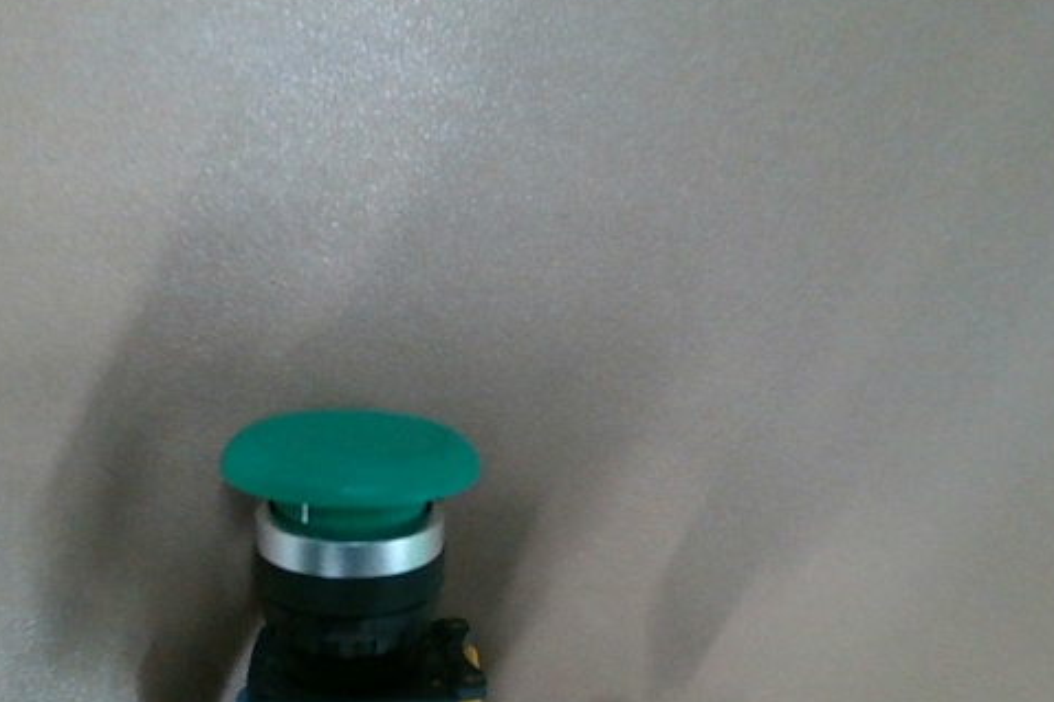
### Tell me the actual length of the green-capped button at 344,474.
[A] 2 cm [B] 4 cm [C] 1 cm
B

